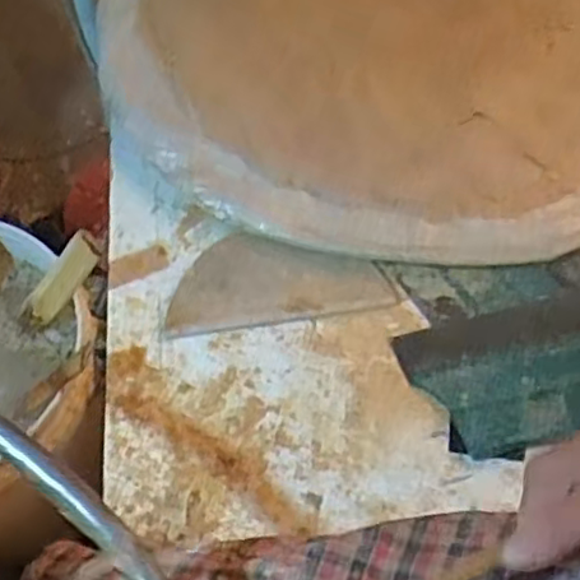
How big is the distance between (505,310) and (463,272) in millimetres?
55

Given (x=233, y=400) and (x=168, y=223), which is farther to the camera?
(x=168, y=223)

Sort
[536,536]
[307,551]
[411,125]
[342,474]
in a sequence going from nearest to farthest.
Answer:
[536,536] → [307,551] → [342,474] → [411,125]

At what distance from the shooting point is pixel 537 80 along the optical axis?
832mm

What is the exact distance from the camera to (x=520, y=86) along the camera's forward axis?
0.826 m

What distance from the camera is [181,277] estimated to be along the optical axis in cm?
75.7

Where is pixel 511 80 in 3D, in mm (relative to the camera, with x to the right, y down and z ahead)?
(230, -217, 820)

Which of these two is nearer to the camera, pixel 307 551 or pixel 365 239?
pixel 307 551

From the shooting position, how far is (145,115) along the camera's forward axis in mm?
805

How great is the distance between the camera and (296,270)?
2.468 ft

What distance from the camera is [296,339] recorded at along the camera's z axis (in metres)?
0.728

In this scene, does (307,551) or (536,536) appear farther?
(307,551)

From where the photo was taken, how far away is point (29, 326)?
30.18 inches

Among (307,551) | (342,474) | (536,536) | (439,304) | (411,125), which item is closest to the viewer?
(536,536)

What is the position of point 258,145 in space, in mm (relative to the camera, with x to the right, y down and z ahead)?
(-35, -160, 873)

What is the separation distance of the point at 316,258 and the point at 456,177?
0.155m

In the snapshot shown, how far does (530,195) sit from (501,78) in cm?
14.4

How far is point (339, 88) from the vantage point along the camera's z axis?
32.89 inches

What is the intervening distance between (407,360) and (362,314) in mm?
61

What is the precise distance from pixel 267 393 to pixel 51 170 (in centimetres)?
118.9

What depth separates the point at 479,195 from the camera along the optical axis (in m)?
0.752

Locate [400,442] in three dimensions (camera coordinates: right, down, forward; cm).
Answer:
(9.4, 12.9, 67.4)

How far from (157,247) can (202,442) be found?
0.210 metres
